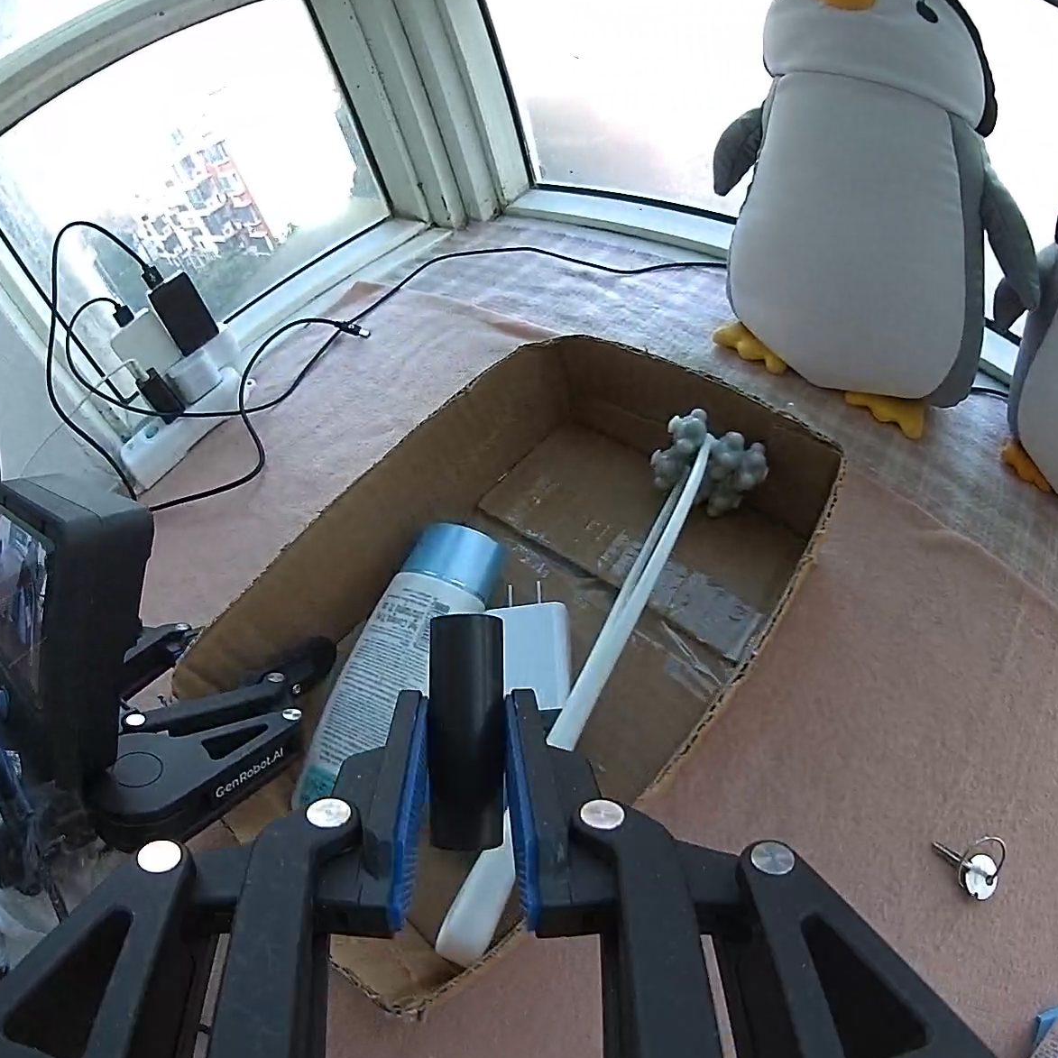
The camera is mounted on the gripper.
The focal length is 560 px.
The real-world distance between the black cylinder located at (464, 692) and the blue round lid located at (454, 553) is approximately 131 mm.
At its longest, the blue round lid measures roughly 41 mm.
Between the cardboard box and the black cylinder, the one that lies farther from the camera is the cardboard box.
